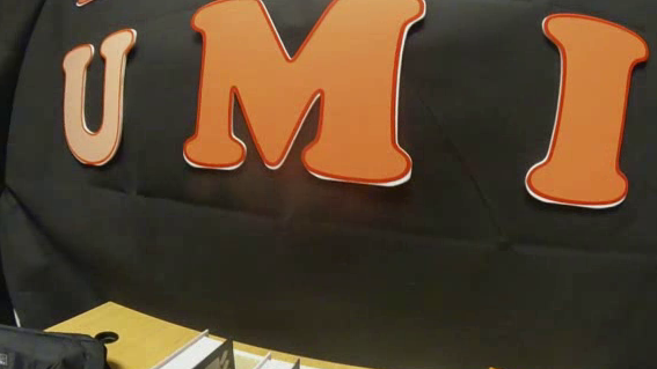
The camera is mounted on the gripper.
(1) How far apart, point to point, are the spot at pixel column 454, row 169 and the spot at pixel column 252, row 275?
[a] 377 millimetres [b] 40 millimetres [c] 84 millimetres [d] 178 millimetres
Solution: a
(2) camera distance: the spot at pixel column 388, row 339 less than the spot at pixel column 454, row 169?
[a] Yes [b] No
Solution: b
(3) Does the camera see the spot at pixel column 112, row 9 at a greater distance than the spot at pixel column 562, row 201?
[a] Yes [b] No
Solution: a
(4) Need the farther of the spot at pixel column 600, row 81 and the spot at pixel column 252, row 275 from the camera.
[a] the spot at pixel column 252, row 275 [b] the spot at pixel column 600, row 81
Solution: a
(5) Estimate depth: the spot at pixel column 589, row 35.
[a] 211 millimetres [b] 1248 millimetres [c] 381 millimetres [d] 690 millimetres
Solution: c
